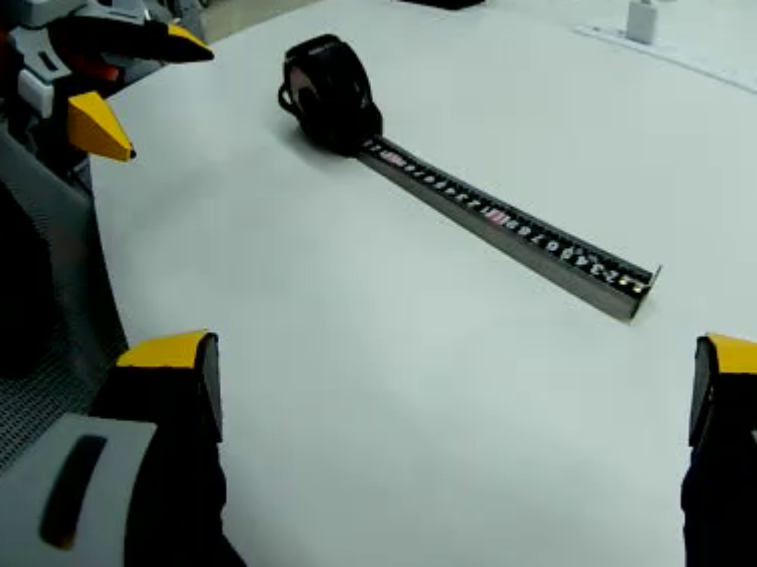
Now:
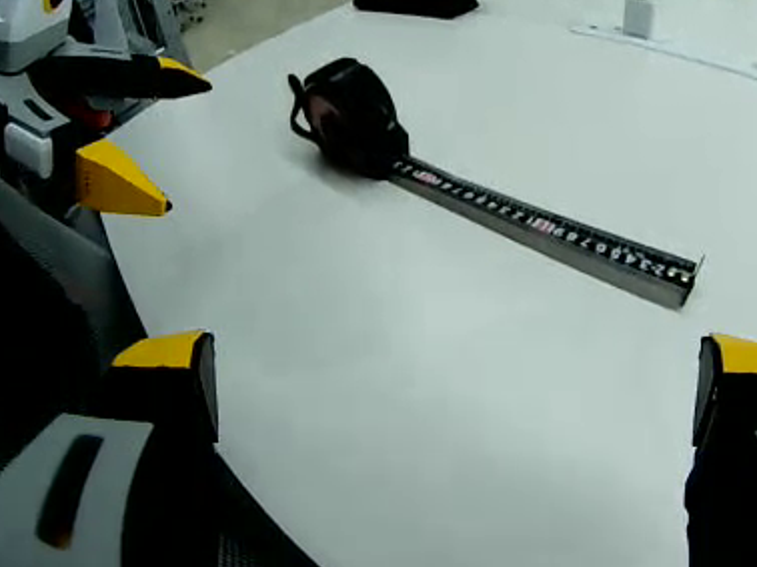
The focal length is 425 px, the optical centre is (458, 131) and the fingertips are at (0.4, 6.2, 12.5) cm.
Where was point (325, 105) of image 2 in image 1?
[303, 78]
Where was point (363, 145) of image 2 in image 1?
[335, 121]
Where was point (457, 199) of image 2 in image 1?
[419, 182]
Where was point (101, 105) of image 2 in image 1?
[114, 61]
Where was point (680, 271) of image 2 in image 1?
[633, 280]
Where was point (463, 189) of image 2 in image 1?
[425, 172]
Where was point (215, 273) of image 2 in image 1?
[182, 229]
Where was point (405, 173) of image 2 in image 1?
[373, 152]
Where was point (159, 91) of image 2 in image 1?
[166, 55]
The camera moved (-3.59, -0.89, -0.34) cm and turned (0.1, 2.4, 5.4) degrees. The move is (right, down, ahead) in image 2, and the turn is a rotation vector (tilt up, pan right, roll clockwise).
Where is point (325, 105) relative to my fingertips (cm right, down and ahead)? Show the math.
In image 1: (303, 78)
Lens distortion: too large to triangulate
Depth by eye ≈ 31.8 cm
Right of the camera ≈ -10.3 cm
Down from the camera ≈ -2.1 cm
From the fingertips = (right, down, depth) − fingertips = (-10.3, -2.1, 31.8) − (0.4, 6.2, 12.5) = (-10.7, -8.3, 19.3) cm
Would closing now pinch that exact spot? no
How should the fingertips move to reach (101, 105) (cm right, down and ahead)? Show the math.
In image 1: (114, 61)
Lens distortion: too large to triangulate
Depth by eye ≈ 20.7 cm
Right of the camera ≈ -23.7 cm
Down from the camera ≈ -1.8 cm
From the fingertips = (right, down, depth) − fingertips = (-23.7, -1.8, 20.7) − (0.4, 6.2, 12.5) = (-24.1, -8.0, 8.2) cm
Would closing now pinch that exact spot? no
